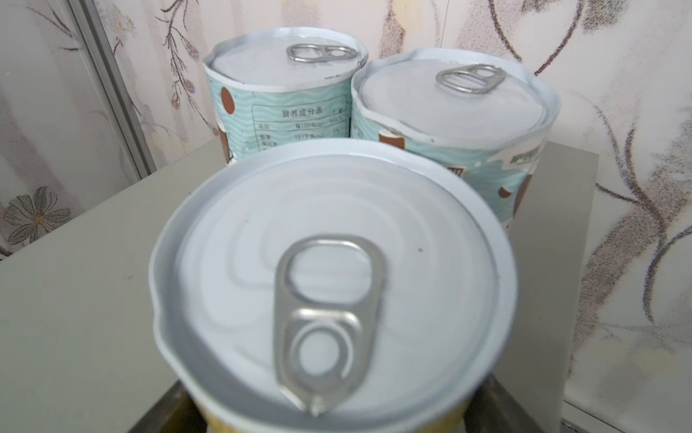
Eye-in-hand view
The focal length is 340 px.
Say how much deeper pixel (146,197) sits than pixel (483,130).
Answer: Around 6.6 centimeters.
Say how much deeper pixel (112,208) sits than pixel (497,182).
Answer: Around 5.4 centimeters.
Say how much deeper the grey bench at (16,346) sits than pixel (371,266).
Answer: Around 5.0 centimeters.
